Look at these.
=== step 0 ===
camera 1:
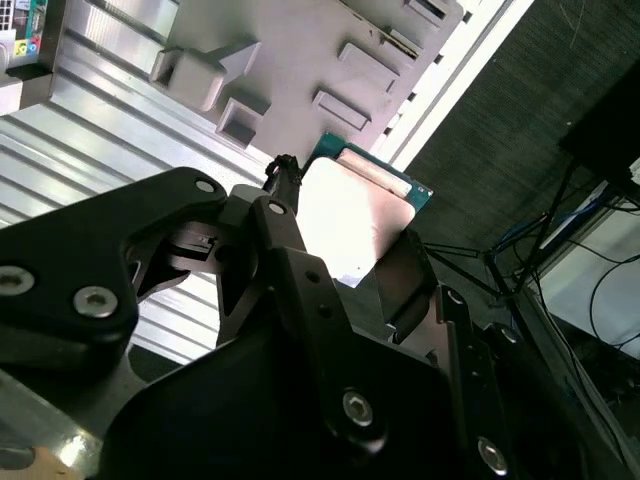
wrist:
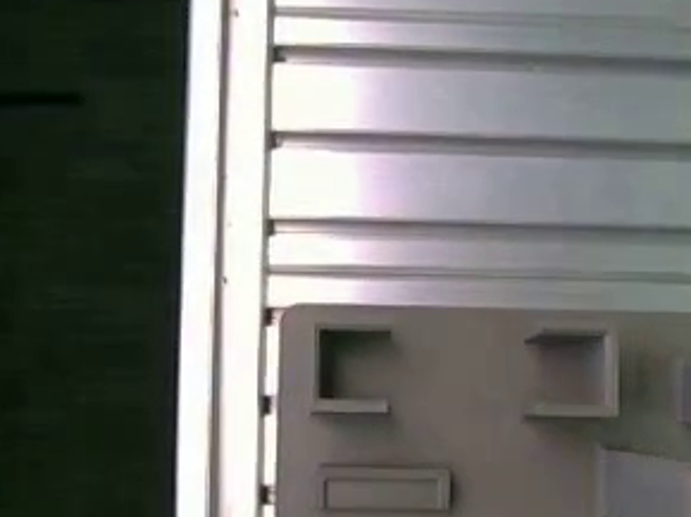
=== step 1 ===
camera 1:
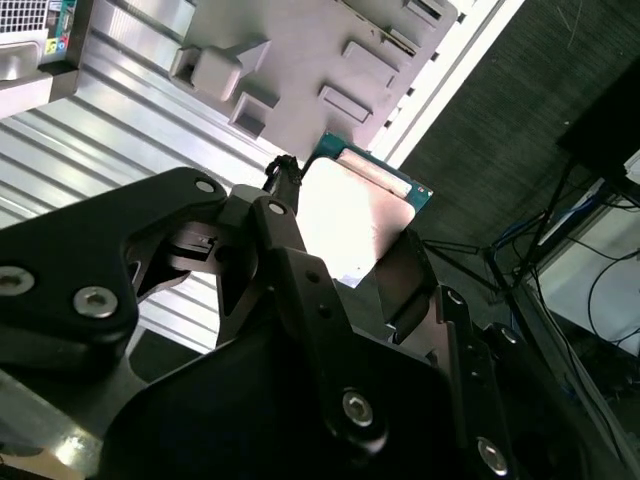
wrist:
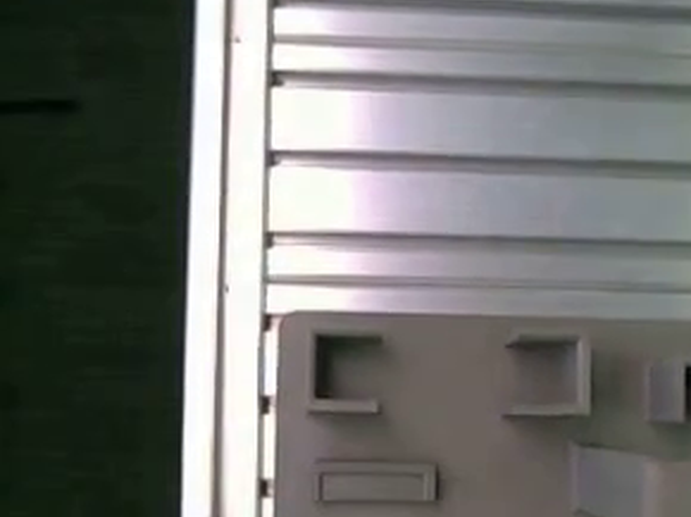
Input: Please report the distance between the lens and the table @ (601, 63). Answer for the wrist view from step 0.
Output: Roughly 0.439 m
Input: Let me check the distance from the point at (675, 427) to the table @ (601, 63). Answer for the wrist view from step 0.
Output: Roughly 0.170 m
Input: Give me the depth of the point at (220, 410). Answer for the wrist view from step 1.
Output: Roughly 0.450 m
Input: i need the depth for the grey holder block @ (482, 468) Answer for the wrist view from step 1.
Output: Roughly 0.438 m
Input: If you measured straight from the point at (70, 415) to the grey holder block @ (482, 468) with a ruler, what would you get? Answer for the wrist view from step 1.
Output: Roughly 0.943 m
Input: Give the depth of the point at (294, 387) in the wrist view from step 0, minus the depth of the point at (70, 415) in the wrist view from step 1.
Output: -0.858 m
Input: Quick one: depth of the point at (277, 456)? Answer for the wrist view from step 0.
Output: Roughly 0.408 m
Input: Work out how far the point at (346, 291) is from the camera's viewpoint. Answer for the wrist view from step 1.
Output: Roughly 0.460 m
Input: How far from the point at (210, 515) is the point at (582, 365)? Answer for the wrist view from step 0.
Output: Roughly 0.175 m
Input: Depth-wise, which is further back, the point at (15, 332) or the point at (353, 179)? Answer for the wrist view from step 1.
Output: The point at (15, 332)
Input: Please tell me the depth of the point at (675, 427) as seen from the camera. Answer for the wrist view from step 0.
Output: Roughly 0.408 m
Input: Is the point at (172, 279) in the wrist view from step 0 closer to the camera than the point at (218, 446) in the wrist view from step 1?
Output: No
